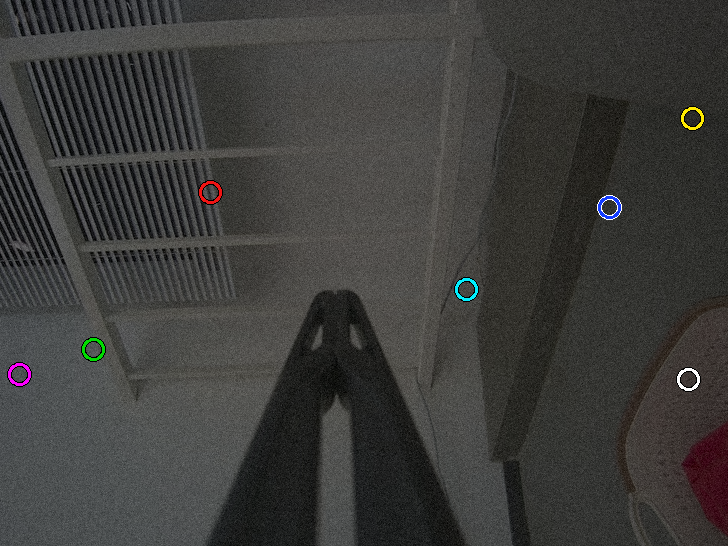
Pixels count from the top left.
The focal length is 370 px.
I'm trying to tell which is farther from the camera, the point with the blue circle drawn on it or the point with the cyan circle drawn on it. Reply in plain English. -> The point with the cyan circle drawn on it.
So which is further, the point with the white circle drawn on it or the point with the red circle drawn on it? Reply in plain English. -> The point with the red circle drawn on it, I'd say.
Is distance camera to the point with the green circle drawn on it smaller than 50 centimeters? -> Nope
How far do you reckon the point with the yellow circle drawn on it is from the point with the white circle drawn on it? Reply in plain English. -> My estimate is 34.1 centimeters.
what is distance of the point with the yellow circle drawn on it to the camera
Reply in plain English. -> The point with the yellow circle drawn on it sits about 51.3 centimeters away.
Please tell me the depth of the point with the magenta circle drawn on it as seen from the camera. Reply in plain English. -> 100.2 centimeters from the camera.
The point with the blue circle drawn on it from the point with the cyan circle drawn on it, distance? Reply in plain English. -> It's about 51.8 centimeters.
